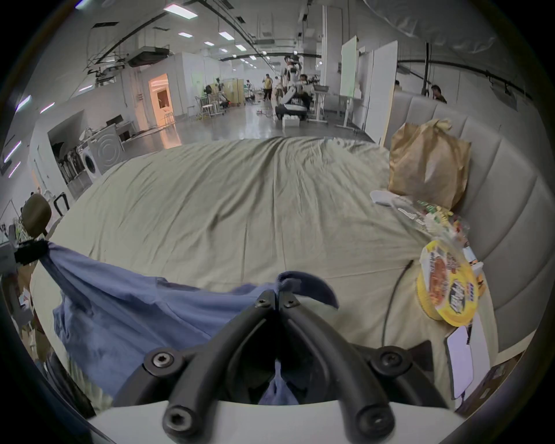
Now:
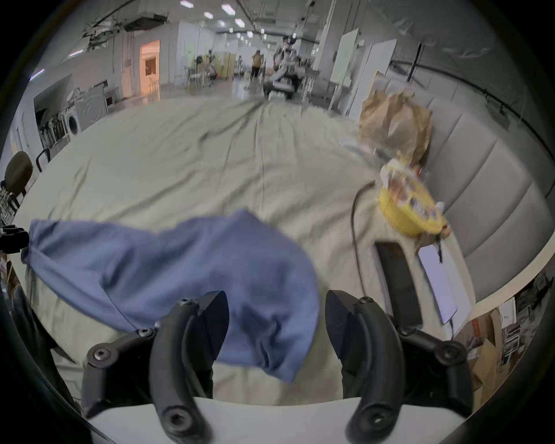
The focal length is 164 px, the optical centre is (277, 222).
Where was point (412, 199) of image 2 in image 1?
[452, 287]
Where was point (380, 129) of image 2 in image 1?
[416, 175]
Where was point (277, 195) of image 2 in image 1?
hidden
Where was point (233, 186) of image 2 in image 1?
hidden
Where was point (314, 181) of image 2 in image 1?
[346, 285]
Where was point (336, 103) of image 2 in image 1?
[351, 117]
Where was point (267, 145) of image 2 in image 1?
[288, 230]
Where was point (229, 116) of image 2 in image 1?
[241, 177]
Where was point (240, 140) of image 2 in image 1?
[256, 225]
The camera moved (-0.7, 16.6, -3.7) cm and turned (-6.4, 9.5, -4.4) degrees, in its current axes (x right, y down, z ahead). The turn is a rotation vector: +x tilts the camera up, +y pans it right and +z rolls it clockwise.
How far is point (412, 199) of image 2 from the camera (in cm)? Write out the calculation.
Same point in image 1: (452, 287)
Lens distortion: too large to triangulate
Depth ≈ 26.4 cm
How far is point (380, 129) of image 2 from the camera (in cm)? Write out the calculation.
Same point in image 1: (416, 175)
Lens distortion: too large to triangulate
Depth ≈ 43.3 cm
